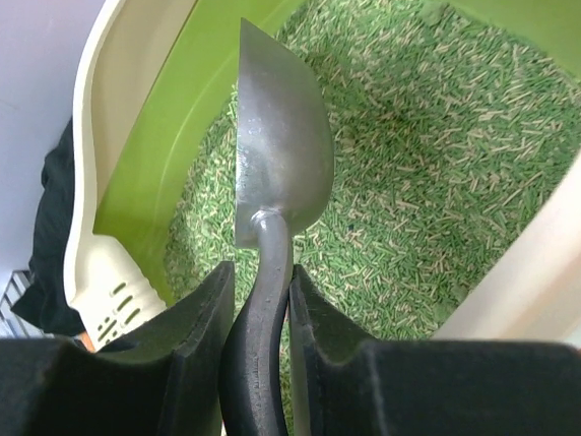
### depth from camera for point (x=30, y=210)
48.8 centimeters

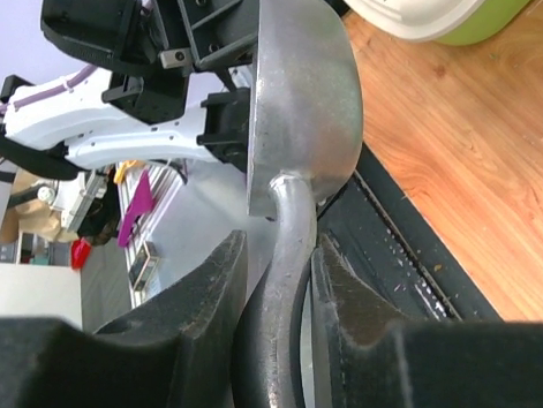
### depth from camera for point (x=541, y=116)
36.4 centimeters

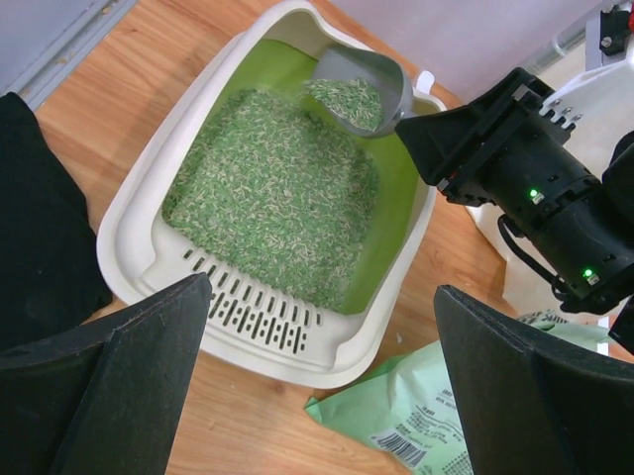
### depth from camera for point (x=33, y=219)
31.6 centimeters

